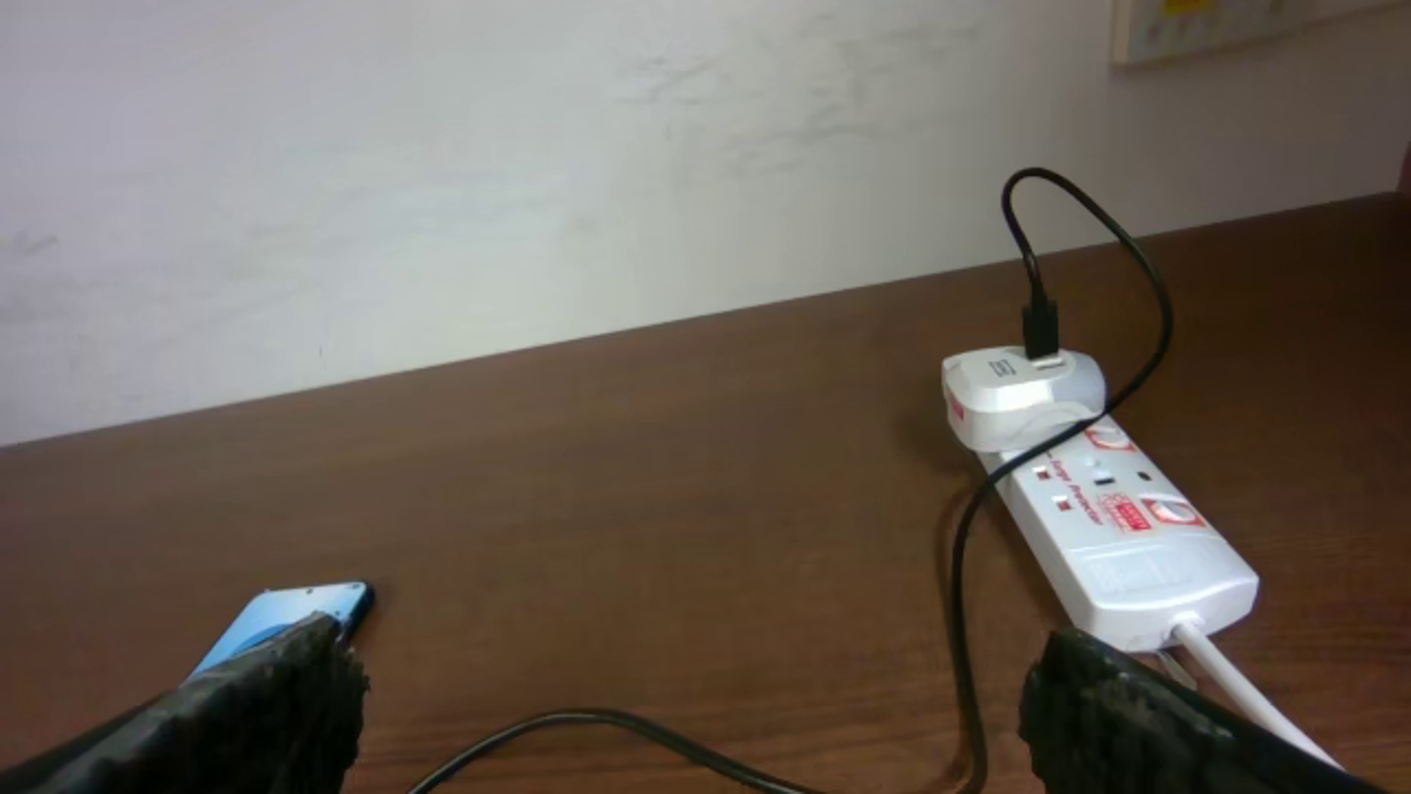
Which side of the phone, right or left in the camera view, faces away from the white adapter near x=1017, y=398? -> left
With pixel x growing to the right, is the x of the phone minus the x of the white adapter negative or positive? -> negative
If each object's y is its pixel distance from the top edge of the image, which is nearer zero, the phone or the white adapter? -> the white adapter
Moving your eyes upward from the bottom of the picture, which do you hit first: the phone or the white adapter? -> the phone
